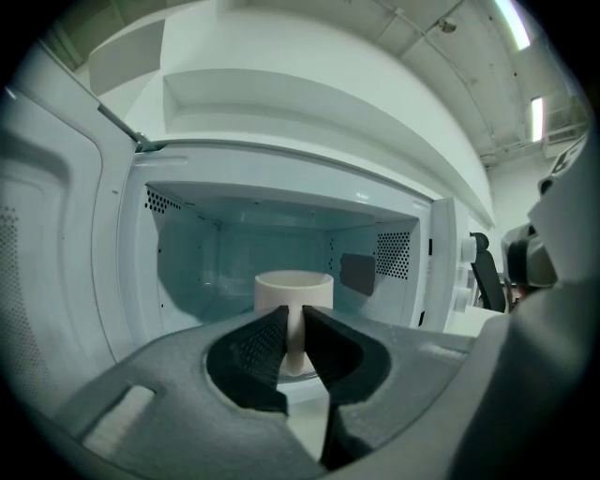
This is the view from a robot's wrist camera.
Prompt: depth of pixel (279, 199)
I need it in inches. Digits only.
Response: 4.6

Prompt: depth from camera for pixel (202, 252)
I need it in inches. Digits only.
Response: 9.9

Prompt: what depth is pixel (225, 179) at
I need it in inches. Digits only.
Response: 3.5

